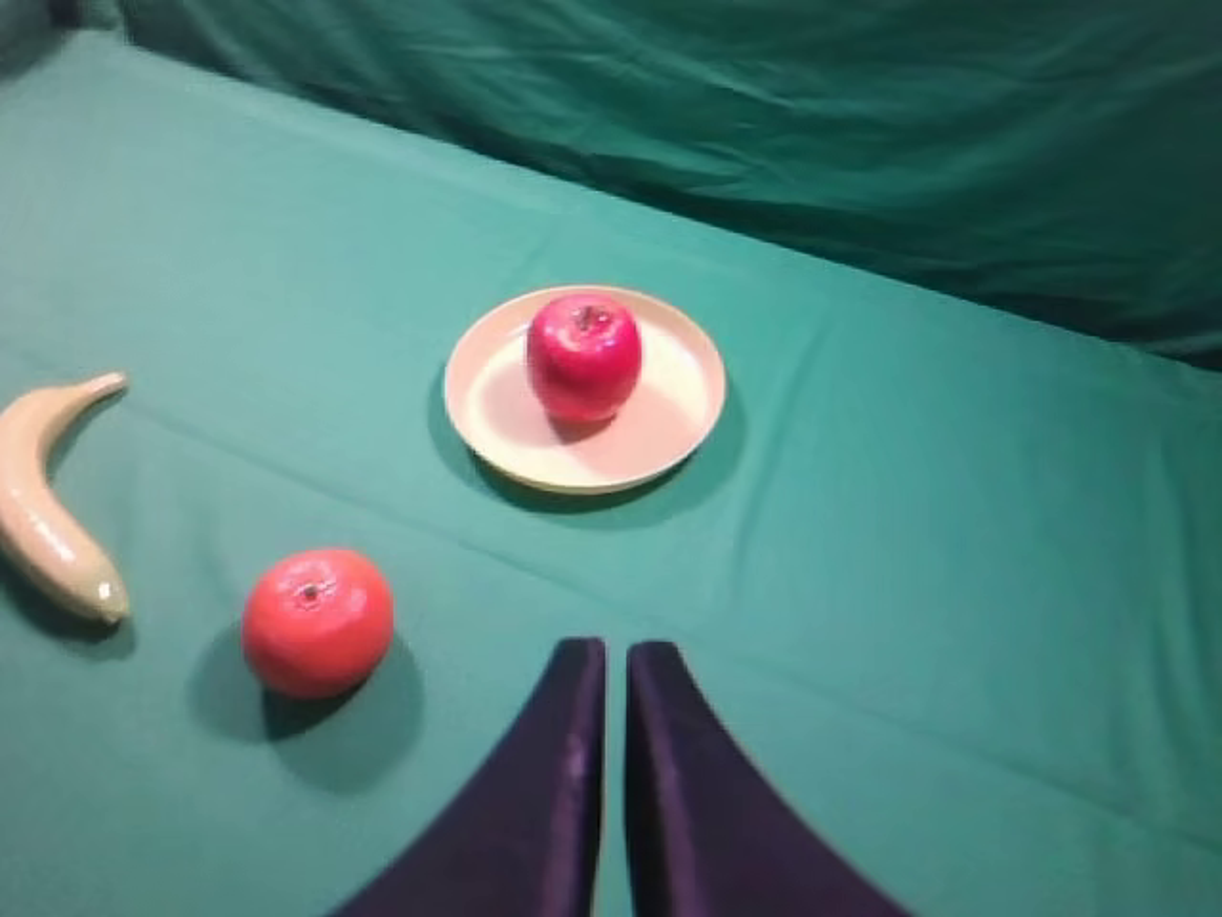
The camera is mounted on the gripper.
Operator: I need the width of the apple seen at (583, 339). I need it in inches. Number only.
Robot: 2.8
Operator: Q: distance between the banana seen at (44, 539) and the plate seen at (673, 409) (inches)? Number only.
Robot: 14.9
